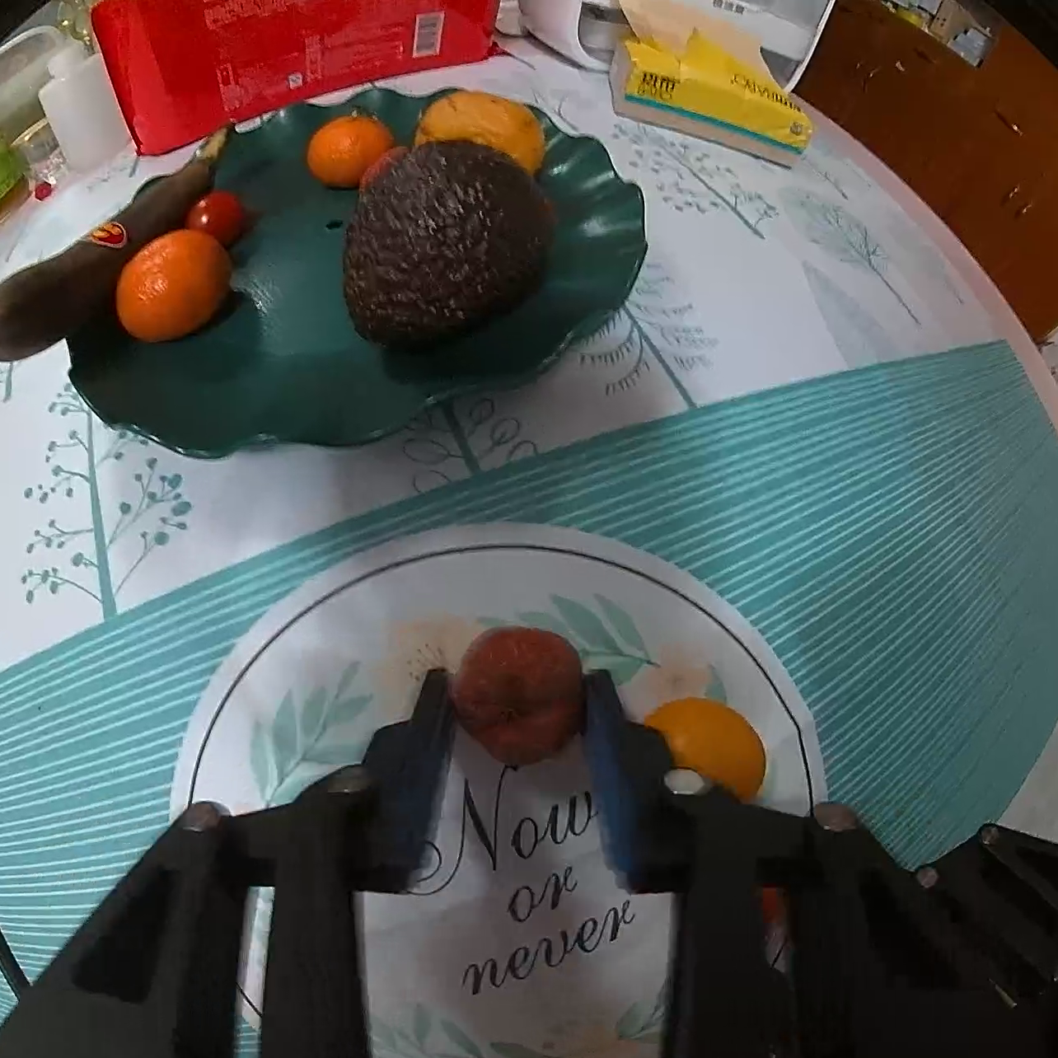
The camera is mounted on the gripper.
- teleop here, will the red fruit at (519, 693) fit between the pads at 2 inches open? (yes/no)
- Yes
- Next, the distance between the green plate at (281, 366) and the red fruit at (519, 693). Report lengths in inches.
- 5.0 inches
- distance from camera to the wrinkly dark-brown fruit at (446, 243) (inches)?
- 4.6 inches
